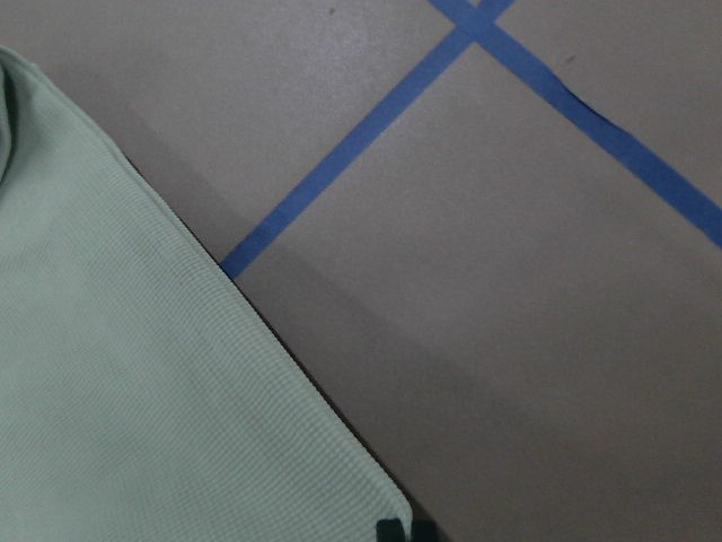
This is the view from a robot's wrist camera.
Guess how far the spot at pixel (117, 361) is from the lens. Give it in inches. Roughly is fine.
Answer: 9 inches
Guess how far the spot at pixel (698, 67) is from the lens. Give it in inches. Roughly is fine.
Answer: 7 inches
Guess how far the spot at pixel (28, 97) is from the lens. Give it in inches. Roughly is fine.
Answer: 10 inches
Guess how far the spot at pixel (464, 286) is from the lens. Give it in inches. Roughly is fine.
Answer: 8 inches
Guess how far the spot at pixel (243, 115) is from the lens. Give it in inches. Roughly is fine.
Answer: 9 inches
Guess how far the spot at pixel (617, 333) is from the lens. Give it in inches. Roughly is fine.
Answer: 7 inches
